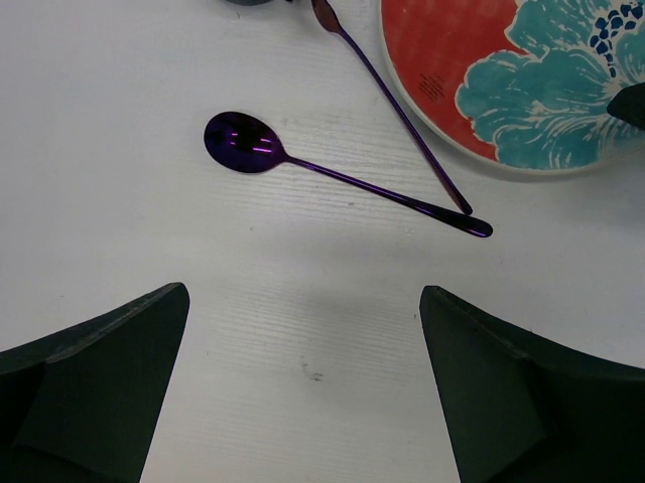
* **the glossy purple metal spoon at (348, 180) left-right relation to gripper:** right
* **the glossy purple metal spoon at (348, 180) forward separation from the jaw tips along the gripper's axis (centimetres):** 13
